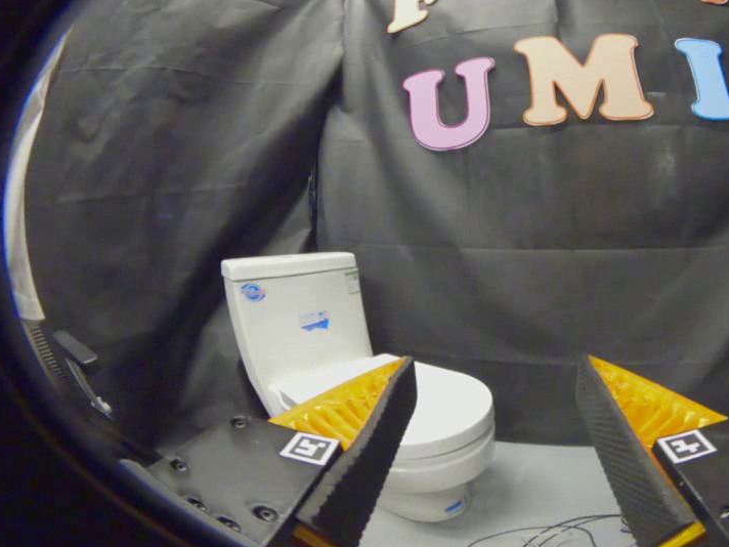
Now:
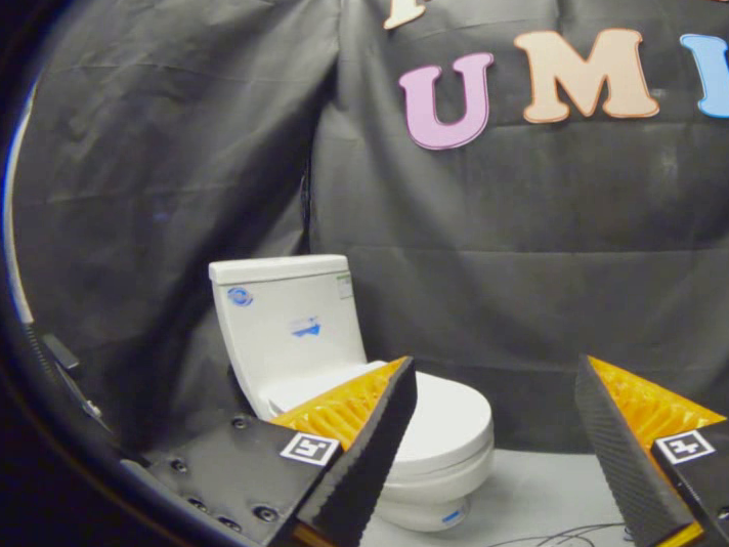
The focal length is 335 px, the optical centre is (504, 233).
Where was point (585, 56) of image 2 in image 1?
[582, 61]
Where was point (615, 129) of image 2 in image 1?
[612, 131]
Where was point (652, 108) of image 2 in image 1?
[647, 110]
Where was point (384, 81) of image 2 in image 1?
[388, 84]
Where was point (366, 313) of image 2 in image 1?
[372, 308]
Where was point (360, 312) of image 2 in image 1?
[367, 307]
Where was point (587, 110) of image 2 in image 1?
[584, 112]
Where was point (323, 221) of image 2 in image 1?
[330, 220]
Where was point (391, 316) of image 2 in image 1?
[397, 310]
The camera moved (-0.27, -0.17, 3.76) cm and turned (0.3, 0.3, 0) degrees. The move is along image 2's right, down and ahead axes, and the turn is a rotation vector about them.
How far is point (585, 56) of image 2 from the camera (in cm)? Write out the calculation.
Same point in image 1: (582, 61)
Lens distortion: too large to triangulate
Estimated depth ≈ 73.3 cm
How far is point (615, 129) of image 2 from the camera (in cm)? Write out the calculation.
Same point in image 1: (612, 131)
Lens distortion: too large to triangulate
Estimated depth ≈ 74.3 cm
